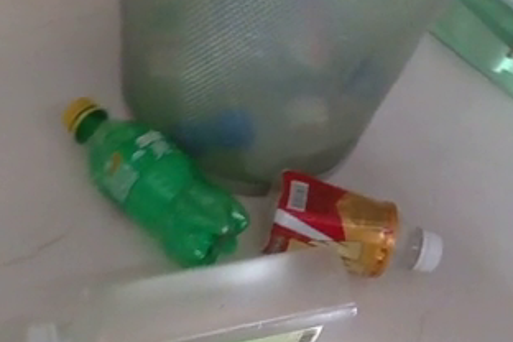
<question>For someone looking through this camera's viewfinder, is the bottle seen at (142, 173) on their left or right?
(a) left (b) right</question>
<answer>(a) left</answer>
<question>Someone directly behind the camera, looking where it looks, wants to face the bottle seen at (142, 173). Should they turn right or left?
(a) right (b) left</question>
<answer>(b) left</answer>
